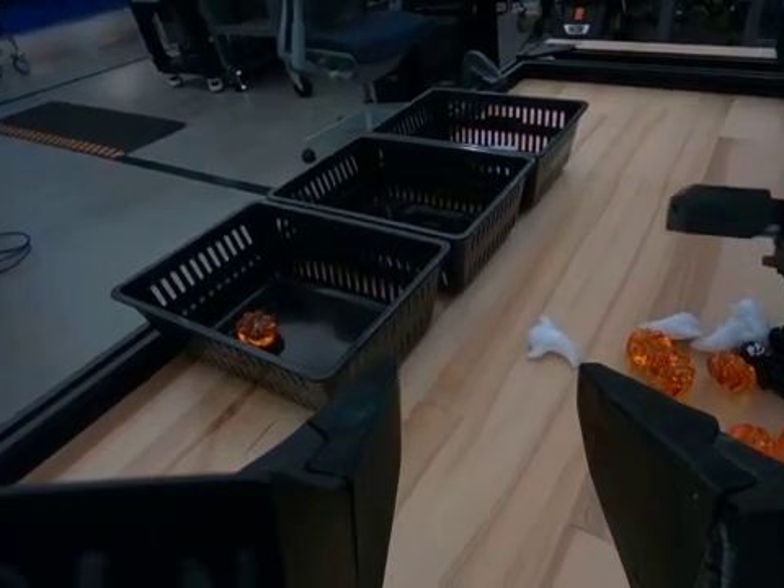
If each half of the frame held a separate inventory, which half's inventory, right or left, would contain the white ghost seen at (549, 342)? right
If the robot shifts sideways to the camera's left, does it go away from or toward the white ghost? away from
